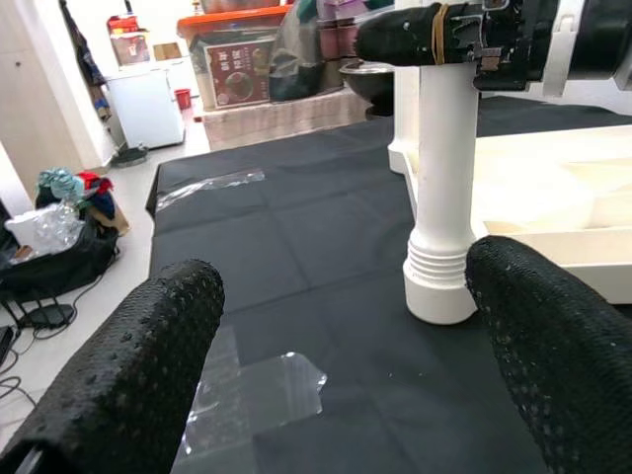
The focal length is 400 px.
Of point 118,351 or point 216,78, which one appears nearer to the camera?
point 118,351

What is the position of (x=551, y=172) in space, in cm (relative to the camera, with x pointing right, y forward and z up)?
(26.2, 45.7, 6.9)

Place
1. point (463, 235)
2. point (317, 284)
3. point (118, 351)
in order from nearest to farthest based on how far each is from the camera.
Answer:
1. point (118, 351)
2. point (463, 235)
3. point (317, 284)

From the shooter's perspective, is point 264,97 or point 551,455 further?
point 264,97

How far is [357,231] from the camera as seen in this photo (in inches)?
17.34

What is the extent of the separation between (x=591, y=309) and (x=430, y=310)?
0.760 feet

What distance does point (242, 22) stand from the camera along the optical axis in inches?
46.28

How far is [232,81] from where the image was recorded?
1.240m

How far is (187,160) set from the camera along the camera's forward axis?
2.539 ft

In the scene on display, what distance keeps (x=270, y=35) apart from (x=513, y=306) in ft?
4.262

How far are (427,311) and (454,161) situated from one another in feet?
0.364

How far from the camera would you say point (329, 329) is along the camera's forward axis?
0.308m

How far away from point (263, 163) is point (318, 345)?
1.517 feet

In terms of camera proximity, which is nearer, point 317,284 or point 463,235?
point 463,235

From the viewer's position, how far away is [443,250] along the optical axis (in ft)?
0.899

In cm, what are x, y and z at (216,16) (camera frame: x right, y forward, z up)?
(-29.9, 114.9, 62.2)

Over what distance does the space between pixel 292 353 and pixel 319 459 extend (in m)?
0.084

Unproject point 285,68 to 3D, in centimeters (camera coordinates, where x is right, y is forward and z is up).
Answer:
(-10.9, 124.5, 51.0)

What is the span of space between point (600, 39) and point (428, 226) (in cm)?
13.6

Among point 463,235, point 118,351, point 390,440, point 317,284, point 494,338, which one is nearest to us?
point 118,351

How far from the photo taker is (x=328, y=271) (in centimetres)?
38.0

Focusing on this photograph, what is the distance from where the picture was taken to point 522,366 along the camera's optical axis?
0.078 m

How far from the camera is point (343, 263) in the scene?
0.389 metres
